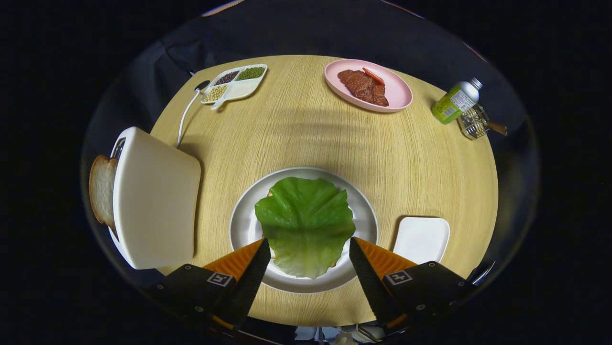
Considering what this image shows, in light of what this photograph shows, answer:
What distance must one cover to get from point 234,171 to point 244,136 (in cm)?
7.5

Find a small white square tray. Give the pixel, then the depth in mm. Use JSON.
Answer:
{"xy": [422, 238], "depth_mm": 205}

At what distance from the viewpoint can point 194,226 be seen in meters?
0.213

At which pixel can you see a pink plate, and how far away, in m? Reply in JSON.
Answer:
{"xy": [397, 93], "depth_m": 0.281}

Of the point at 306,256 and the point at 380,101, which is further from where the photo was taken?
the point at 380,101

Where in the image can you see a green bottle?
[454,101]

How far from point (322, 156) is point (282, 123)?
101 millimetres

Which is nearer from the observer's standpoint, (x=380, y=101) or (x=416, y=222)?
(x=416, y=222)

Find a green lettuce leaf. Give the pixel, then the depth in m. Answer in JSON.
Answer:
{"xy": [306, 223], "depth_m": 0.192}

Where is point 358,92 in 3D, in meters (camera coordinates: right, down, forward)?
(0.093, -0.191, 0.251)

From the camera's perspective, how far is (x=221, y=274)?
0.066m

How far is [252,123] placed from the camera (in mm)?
262

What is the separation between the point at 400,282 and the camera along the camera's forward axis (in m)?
0.057

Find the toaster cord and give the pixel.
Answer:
[180, 132]

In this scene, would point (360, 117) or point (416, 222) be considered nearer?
point (416, 222)

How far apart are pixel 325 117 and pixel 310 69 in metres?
0.206

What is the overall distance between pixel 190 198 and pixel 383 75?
534 millimetres

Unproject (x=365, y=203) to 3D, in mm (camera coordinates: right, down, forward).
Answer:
(73, 38, 199)

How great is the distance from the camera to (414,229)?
209mm

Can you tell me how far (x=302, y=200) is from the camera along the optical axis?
0.670 ft

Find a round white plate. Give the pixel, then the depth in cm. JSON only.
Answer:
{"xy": [241, 224], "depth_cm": 20.0}

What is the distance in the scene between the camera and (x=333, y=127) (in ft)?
0.852

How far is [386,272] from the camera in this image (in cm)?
7.6
